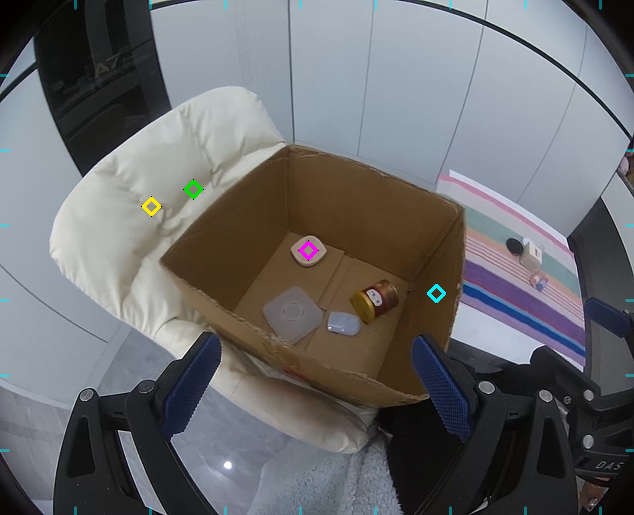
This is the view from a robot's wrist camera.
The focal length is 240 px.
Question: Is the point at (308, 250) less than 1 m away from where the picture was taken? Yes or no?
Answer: yes

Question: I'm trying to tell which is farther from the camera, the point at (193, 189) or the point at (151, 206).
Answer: The point at (193, 189) is deeper.

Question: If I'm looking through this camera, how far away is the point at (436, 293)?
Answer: 0.30 m, roughly.

